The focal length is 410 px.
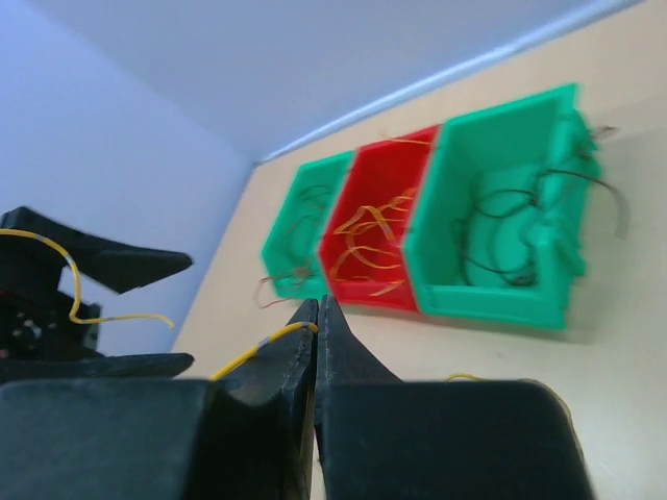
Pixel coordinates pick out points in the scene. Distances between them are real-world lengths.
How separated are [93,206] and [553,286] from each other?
0.775 meters

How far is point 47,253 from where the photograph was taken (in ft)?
0.988

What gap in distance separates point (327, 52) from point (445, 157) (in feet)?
1.212

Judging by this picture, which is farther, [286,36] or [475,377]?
[286,36]

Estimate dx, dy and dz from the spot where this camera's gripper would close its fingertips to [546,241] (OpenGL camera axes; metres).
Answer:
(0.141, 0.027, -0.114)

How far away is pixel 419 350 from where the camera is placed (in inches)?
15.14

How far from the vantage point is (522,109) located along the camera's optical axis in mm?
342

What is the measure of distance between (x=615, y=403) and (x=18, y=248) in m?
0.417

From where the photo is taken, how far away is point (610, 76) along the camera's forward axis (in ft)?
1.249

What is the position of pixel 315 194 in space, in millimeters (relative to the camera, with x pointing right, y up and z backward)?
(-28, 81, -569)

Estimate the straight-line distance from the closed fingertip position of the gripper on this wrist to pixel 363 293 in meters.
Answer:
0.269

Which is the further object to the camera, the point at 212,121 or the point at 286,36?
the point at 212,121

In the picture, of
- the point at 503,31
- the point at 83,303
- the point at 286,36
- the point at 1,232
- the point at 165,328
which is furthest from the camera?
the point at 165,328

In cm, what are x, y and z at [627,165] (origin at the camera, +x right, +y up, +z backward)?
(23.6, 7.1, -32.8)

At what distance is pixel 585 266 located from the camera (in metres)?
0.312

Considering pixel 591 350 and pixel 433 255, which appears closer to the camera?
pixel 591 350

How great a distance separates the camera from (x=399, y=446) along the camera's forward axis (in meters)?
0.031

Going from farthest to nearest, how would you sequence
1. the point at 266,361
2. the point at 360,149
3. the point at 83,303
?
the point at 360,149 > the point at 83,303 > the point at 266,361

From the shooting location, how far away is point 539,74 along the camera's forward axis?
0.445 meters

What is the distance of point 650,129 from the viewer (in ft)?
1.081

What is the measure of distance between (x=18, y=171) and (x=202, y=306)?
0.382 meters

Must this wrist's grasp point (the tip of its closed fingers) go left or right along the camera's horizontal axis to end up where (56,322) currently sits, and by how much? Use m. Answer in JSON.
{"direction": "left", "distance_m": 0.193}

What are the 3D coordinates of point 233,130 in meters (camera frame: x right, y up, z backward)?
(-0.227, 0.273, -0.918)

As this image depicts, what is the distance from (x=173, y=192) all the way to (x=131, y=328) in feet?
0.940

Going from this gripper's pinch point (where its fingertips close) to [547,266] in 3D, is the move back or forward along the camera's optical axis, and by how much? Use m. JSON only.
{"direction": "forward", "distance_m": 0.120}

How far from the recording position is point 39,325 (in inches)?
10.98

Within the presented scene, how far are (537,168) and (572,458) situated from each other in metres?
0.406
